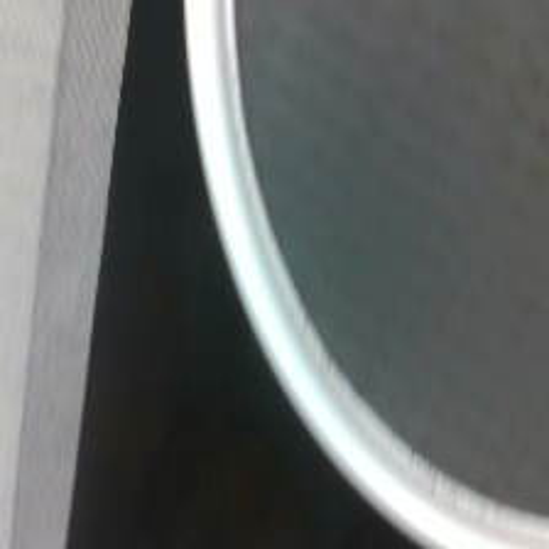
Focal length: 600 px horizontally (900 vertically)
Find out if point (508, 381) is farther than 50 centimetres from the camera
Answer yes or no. No
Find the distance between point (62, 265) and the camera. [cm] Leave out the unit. 41.2
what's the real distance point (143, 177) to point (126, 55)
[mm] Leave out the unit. 53
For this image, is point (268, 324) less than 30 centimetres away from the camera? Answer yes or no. Yes
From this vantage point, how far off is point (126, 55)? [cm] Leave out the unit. 39.1
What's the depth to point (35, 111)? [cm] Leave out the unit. 39.9
